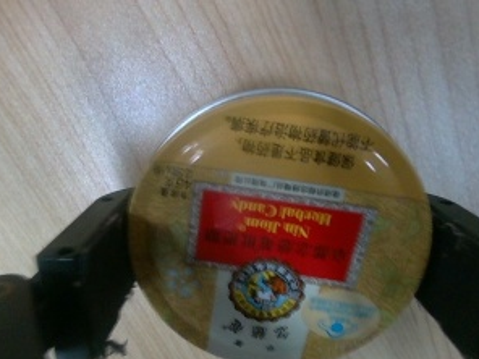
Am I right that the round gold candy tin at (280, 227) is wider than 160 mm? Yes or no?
no
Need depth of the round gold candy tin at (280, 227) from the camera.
75 mm
